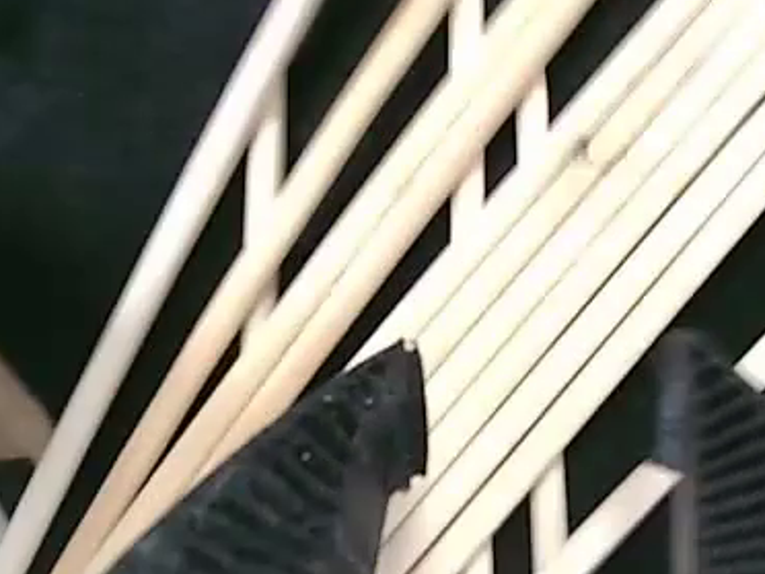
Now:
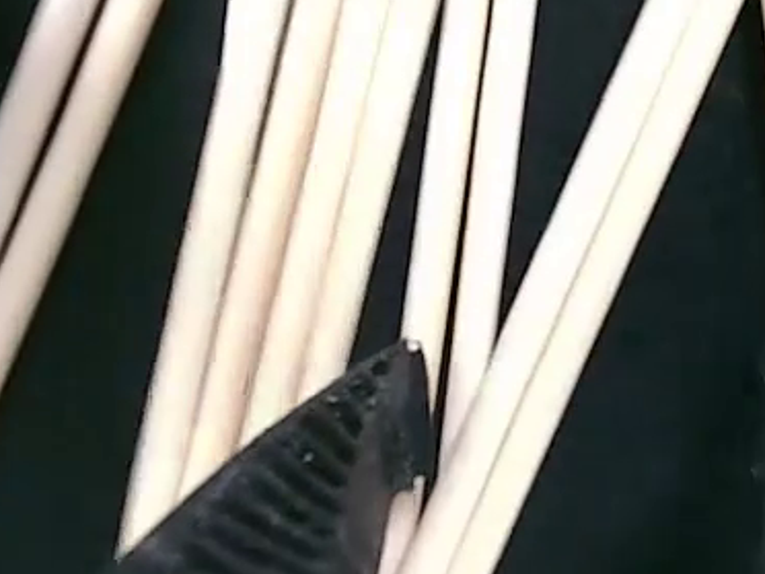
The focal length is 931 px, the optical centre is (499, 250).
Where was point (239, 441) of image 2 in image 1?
out of view
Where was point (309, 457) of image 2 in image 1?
on the gripper
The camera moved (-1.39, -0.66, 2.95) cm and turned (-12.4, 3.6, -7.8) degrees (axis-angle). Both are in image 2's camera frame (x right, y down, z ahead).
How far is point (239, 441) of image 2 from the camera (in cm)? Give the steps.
Match in image 1: out of view, so can't triangulate
Estimated depth ≈ 13.1 cm
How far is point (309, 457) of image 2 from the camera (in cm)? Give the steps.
Match in image 1: it moves with the camera, so can't triangulate
Estimated depth ≈ 10.7 cm
